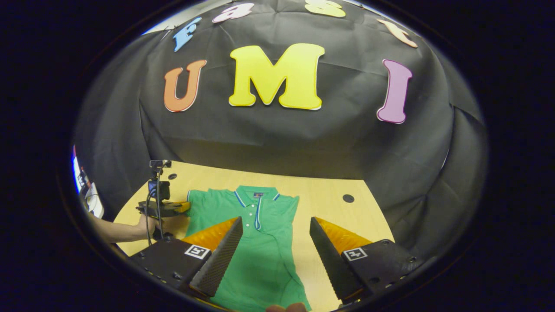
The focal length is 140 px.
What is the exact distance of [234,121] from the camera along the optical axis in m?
0.52

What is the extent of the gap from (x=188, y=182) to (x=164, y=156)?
0.36 metres

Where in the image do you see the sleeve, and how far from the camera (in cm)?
[197, 208], 42.0 cm

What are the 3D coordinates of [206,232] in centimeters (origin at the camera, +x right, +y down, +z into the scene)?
(-6.6, 7.6, 9.7)

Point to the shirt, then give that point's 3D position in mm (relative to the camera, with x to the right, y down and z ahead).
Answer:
(260, 242), at (-52, 278, 336)

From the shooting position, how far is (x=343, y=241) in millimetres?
84

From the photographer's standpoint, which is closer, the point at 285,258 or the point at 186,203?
the point at 285,258

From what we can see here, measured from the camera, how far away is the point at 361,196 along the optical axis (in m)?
0.53

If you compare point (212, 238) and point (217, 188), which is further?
point (217, 188)

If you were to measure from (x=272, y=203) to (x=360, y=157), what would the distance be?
433mm

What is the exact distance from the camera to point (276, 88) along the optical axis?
1.413ft

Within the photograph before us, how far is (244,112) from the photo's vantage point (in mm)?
494

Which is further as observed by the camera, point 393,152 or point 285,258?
point 393,152

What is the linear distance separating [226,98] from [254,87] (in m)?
0.12

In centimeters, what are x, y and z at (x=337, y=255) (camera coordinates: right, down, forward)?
(4.1, 7.4, 6.6)

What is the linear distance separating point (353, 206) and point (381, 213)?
14.6 centimetres

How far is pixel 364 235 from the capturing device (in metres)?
0.34

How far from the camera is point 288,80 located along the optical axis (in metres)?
0.41

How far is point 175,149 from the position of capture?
634 mm
